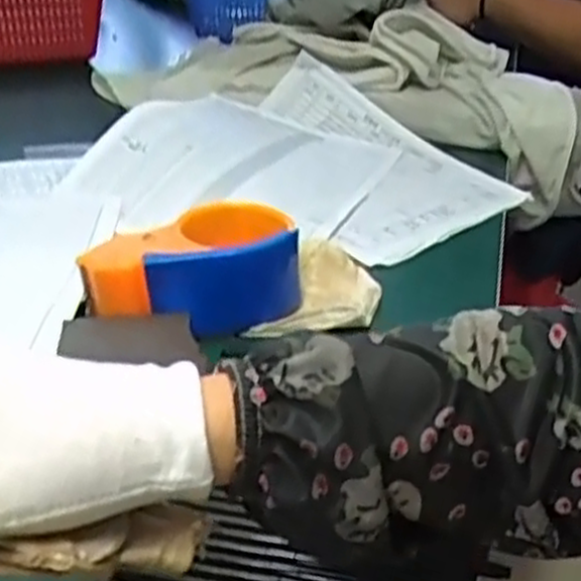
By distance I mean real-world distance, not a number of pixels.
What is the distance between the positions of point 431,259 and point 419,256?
1.1cm

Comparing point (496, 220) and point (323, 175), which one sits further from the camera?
point (323, 175)

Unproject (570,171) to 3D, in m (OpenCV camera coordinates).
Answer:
(0.306, -0.130, 0.880)

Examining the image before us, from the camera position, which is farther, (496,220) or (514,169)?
(514,169)

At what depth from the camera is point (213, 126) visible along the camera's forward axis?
0.89 meters

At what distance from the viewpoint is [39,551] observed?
0.25 metres

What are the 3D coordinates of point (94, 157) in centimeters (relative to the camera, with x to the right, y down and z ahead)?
(-16.0, -10.7, 72.1)

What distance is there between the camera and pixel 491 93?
0.90 meters

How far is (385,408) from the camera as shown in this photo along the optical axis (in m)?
0.27

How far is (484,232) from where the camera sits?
2.344 ft

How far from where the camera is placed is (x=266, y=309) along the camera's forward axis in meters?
0.56

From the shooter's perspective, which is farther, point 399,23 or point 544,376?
point 399,23

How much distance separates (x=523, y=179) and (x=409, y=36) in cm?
19.7

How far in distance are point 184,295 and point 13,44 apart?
2.132 ft

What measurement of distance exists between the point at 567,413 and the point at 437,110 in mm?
665

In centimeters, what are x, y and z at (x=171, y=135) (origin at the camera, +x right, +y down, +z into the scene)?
(-11.0, -14.4, 81.7)

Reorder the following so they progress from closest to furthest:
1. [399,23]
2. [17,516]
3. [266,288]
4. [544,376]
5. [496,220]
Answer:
[17,516], [544,376], [266,288], [496,220], [399,23]

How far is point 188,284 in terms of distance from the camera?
529 millimetres

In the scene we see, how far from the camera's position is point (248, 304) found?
552 mm

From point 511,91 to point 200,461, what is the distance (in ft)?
2.50

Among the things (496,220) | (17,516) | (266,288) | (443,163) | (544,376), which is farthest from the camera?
(443,163)

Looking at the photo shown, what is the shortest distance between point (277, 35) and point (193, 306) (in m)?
0.56

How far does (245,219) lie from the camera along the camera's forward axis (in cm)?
59.6
